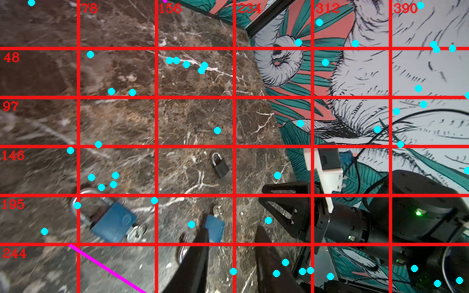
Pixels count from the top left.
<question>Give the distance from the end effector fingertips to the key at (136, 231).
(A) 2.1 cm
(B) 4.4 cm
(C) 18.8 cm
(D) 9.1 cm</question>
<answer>(C) 18.8 cm</answer>
